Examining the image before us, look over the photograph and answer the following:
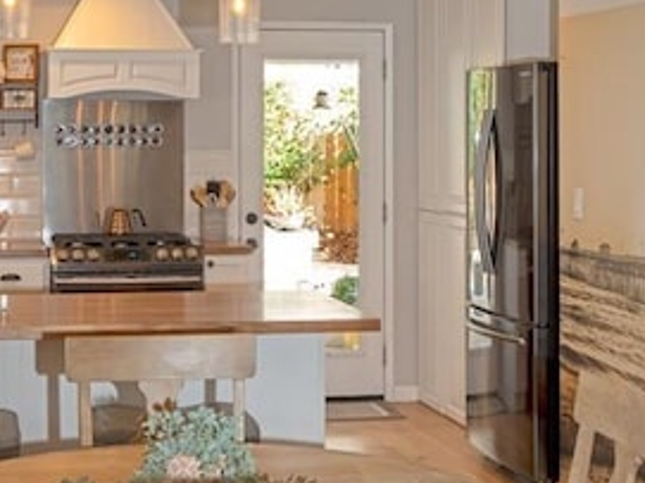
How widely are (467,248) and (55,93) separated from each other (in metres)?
2.12

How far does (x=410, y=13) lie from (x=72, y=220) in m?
2.12

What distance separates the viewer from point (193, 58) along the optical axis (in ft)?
22.8

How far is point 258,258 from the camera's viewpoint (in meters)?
7.44

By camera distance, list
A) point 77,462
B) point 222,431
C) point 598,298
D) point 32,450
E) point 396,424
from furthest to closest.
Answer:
1. point 396,424
2. point 598,298
3. point 32,450
4. point 77,462
5. point 222,431

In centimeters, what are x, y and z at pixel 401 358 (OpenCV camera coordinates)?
(42, 63, 782)

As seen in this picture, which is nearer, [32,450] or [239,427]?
[239,427]

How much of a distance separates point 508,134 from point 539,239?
509 mm

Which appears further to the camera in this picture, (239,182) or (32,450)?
(239,182)

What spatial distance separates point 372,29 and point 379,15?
9 cm

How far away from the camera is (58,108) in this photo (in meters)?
7.27

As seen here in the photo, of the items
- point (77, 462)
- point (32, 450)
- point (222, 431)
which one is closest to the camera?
point (222, 431)

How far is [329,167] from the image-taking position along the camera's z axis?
7.68 metres

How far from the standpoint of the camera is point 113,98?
287 inches

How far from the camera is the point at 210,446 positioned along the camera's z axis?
8.37ft

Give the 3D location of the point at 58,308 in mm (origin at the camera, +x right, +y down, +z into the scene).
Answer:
(-844, 213, 4552)

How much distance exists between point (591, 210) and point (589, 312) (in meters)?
0.38

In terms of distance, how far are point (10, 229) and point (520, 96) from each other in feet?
9.17

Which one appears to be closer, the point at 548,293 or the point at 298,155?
the point at 548,293

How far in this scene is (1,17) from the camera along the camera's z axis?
13.4 feet

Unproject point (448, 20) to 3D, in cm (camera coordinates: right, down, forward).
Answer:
(64, -112, 718)

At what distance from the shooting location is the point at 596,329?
17.6 ft

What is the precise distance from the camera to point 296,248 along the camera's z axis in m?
7.67
